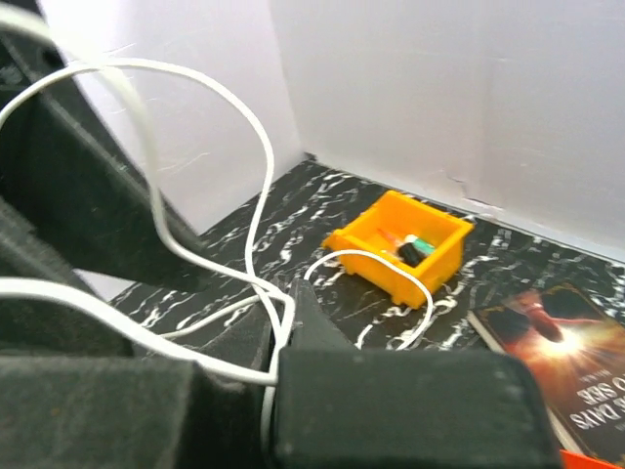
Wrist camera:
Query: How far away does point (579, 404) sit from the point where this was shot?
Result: Approximately 419 millimeters
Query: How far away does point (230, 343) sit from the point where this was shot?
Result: Approximately 87 millimeters
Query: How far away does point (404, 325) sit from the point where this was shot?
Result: Approximately 543 millimeters
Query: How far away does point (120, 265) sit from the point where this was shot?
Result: Approximately 134 millimeters
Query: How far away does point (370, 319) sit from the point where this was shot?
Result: Approximately 560 millimeters
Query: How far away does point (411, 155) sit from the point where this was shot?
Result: Approximately 739 millimeters
